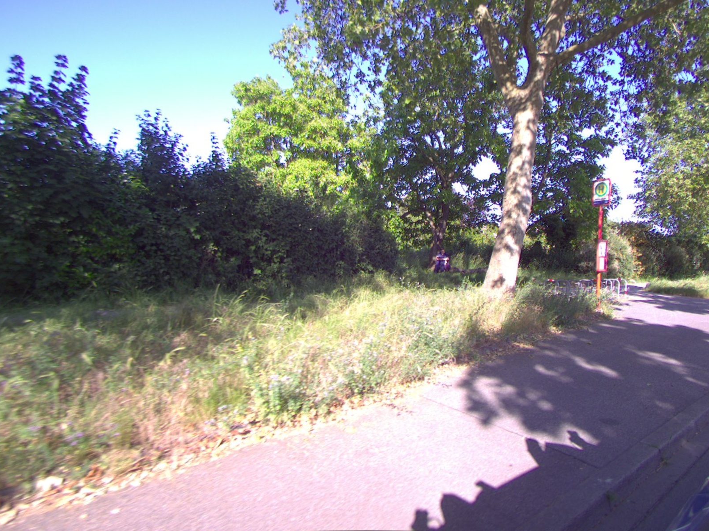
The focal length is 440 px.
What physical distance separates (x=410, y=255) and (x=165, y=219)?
62.7ft

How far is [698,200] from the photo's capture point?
2215 cm

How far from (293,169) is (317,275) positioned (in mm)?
20145

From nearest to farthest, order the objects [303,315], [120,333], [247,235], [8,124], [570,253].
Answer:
[120,333]
[303,315]
[8,124]
[247,235]
[570,253]

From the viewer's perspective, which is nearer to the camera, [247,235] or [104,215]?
[104,215]

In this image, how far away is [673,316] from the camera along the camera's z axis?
10418 mm

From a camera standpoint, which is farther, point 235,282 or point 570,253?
point 570,253

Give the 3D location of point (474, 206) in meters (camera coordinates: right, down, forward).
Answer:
(6.71, -3.17, 24.30)

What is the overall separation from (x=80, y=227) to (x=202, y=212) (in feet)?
7.35

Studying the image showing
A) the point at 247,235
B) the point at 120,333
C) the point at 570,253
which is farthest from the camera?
the point at 570,253

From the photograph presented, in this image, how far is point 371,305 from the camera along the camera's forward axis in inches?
233

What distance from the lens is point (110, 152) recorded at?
31.3 feet

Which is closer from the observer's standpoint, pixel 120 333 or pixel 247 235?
pixel 120 333

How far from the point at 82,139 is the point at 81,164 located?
1.61 ft

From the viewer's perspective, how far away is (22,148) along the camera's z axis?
7852 millimetres

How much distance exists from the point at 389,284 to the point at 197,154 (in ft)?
20.3

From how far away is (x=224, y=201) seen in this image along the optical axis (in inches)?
396

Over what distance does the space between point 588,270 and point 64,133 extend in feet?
75.1

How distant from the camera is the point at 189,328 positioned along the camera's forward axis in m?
5.66

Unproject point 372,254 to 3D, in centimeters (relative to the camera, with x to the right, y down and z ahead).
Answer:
(53, -31, 1302)

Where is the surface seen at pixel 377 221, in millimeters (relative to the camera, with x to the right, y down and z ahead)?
(751, -1333, 13936)

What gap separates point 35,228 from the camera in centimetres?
833

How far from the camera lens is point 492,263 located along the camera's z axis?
8.84 meters
